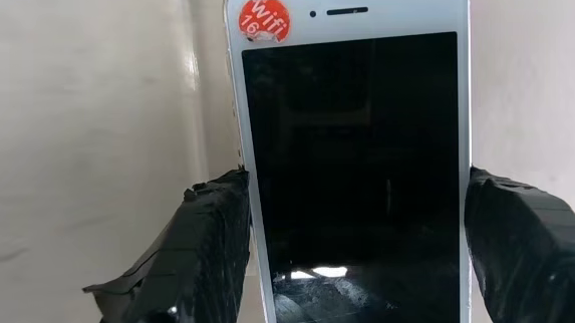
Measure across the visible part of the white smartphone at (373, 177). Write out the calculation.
Actual size ≈ 5.0 cm
Edges: (250, 180), (468, 176)
Size in the image = √((468 − 250)² + (180 − 176)²) = 218 px
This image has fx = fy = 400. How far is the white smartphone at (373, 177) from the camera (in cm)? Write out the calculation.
Distance = focal length × actual size / size in the image = 400 × 5.0 / 218 = 9.2 cm
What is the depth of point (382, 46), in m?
0.088
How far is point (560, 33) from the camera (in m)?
0.141
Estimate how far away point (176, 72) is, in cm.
12.0
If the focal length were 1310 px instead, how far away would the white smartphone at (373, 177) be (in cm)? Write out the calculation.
Distance = focal length × actual size / size in the image = 1310 × 5.0 / 218 = 30.0 cm
